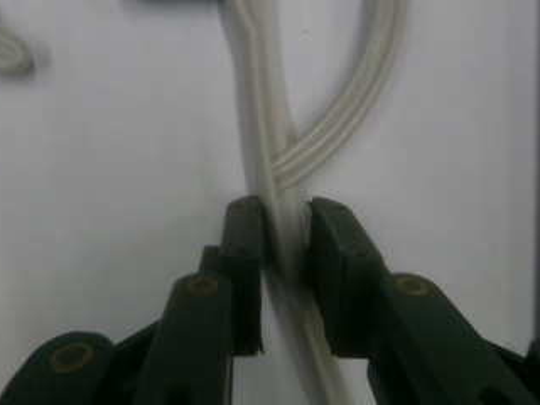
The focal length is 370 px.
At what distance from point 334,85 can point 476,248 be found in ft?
0.18

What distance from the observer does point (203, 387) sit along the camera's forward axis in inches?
1.89

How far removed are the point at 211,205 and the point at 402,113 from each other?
5.4 cm

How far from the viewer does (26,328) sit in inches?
4.29

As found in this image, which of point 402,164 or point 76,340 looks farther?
point 402,164

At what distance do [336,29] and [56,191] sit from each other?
0.307 ft

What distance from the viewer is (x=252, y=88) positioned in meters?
0.09

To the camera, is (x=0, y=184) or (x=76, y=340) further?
(x=0, y=184)

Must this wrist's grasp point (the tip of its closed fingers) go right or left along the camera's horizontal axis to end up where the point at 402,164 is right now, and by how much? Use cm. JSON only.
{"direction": "right", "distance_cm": 3.1}

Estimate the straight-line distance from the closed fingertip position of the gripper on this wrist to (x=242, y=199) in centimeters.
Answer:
2.4

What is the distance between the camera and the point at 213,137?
0.304 feet

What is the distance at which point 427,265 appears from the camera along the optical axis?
0.10m

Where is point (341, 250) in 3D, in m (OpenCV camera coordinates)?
(0.014, 0.009, 0.073)

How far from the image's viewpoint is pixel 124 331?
9.6 cm

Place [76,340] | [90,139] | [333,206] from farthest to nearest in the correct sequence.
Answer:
[90,139] → [333,206] → [76,340]

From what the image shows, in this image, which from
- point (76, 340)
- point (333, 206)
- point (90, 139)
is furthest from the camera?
point (90, 139)

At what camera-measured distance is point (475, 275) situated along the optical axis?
9.9 cm

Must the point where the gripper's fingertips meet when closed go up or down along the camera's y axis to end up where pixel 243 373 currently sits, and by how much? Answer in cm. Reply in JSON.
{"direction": "down", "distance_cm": 3.8}

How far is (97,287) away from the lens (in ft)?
0.37

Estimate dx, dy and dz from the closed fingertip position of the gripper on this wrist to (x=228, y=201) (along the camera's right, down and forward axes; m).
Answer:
(-0.013, -0.007, -0.019)

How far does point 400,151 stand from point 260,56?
4.3 centimetres

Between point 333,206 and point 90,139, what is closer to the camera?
point 333,206

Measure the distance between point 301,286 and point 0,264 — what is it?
9.2 centimetres

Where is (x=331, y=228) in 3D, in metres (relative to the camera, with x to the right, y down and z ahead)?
(0.013, 0.006, 0.080)

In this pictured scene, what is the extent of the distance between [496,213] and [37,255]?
132 mm

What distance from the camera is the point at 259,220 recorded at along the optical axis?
0.08 metres

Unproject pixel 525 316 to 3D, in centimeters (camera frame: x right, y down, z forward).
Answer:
(6.8, 3.1, 10.1)
